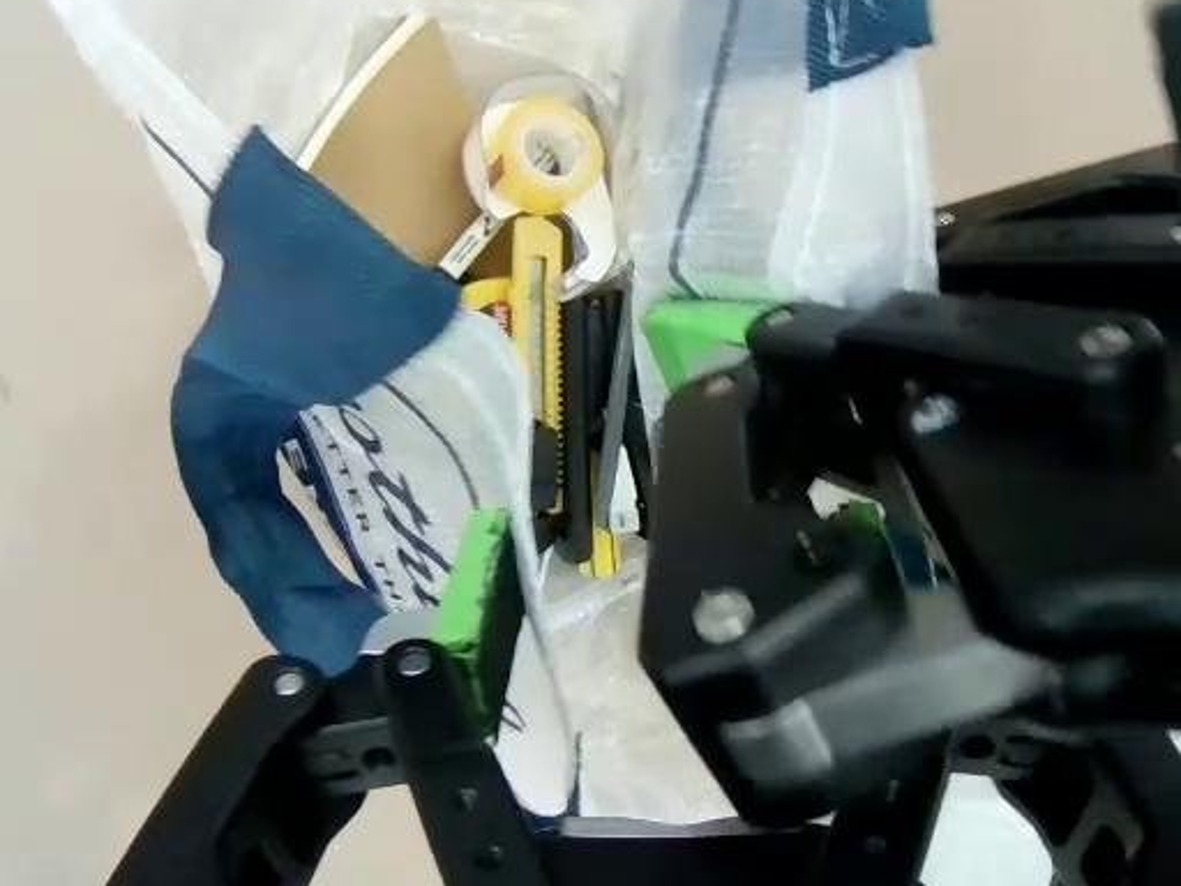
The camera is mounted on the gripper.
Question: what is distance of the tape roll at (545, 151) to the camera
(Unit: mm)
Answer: 366 mm

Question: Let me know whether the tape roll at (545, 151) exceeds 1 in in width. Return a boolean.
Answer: True

